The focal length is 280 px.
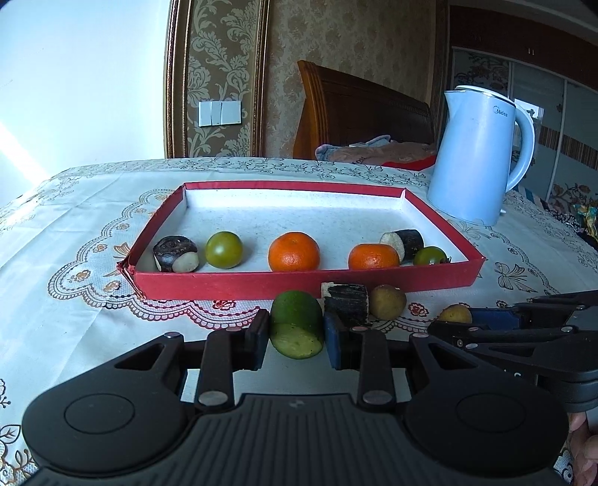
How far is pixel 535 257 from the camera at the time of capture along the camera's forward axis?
1.037 feet

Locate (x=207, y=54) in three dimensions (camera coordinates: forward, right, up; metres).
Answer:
(0.755, -0.305, 0.670)

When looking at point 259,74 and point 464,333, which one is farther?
point 259,74

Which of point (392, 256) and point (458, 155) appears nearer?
point (392, 256)

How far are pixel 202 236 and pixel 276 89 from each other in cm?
105.0

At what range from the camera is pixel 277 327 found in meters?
0.14

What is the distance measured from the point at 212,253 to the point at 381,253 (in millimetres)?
142

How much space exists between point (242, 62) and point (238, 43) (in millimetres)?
80

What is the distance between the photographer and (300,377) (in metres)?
0.16

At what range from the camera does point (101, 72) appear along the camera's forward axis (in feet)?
1.89

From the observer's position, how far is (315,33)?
1082mm

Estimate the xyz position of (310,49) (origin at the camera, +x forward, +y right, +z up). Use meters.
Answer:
(1.114, 0.072, 0.974)

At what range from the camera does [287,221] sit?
0.34 m

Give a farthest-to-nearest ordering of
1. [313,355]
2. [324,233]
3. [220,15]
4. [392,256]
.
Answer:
[220,15], [324,233], [392,256], [313,355]

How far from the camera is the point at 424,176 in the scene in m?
0.65

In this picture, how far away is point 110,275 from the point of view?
0.728ft

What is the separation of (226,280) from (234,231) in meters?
0.12

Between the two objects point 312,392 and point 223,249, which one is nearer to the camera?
point 312,392

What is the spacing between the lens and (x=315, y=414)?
0.06 metres

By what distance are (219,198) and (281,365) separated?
0.829 feet

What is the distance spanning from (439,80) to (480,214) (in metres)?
2.87

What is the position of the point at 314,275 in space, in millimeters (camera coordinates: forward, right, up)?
(204, 14, -19)

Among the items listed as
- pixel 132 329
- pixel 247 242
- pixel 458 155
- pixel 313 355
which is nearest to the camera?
pixel 313 355
